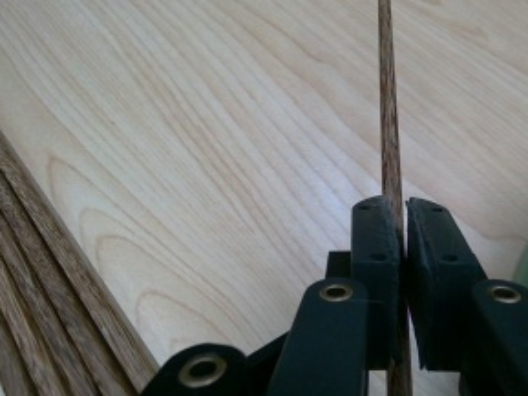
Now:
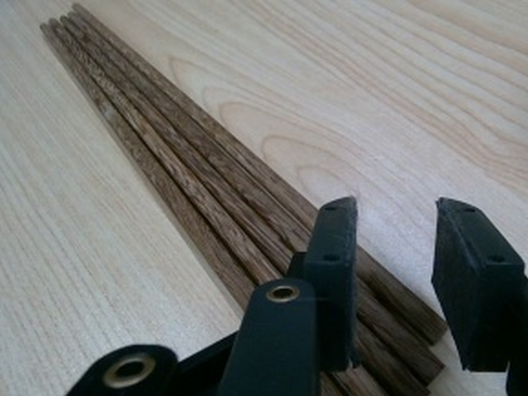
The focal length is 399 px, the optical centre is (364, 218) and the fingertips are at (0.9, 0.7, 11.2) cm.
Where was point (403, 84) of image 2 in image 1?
[308, 232]
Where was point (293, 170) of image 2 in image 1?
[167, 343]
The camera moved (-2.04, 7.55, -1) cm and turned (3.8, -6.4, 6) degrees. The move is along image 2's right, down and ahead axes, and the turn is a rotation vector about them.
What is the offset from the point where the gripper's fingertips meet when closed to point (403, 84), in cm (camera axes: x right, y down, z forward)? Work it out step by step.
Same point in image 1: (308, 232)
Lens distortion: small
With the camera's turn undone = (308, 232) rotated by (-3.8, 6.4, -6) degrees = (356, 262)
Disparity in y = 262 − 84 = 178 px
Pixels from centre = 262 − 218 = 44 px
Depth = (focal length × move down − pixels from centre × move ahead) / disparity = (399 × 7.55 − 44 × (-1)) / 178 = (3012.45 − (-44)) / 178 = 3056.45 / 178 = 17.2 cm
Right of the camera = (x − centre x) × depth / focal length = (403 − 364) × 17.2 / 399 = 1.7 cm
Down from the camera = (y − centre y) × depth / focal length = (84 − 218) × 17.2 / 399 = -5.8 cm
Offset = (right, down, depth) − fingertips = (1.7, -5.8, 17.2) − (0.9, 0.7, 11.2) = (0.8, -6.5, 6.0) cm
If I closed now, would that point be between the fingertips? no
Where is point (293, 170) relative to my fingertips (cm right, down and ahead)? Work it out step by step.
Same point in image 1: (167, 343)
Lens distortion: small
With the camera's turn undone = (167, 343) rotated by (-3.8, 6.4, -6) degrees = (231, 384)
Disparity in y = 384 − 170 = 214 px
Pixels from centre = 384 − 218 = 166 px
Depth = (focal length × move down − pixels from centre × move ahead) / disparity = (399 × 7.55 − 166 × (-1)) / 214 = (3012.45 − (-166)) / 214 = 3178.45 / 214 = 14.9 cm
Right of the camera = (x − centre x) × depth / focal length = (293 − 364) × 14.9 / 399 = -2.7 cm
Down from the camera = (y − centre y) × depth / focal length = (170 − 218) × 14.9 / 399 = -1.8 cm
Offset = (right, down, depth) − fingertips = (-2.7, -1.8, 14.9) − (0.9, 0.7, 11.2) = (-3.6, -2.5, 3.7) cm
If I closed now, would that point be between the fingertips? no
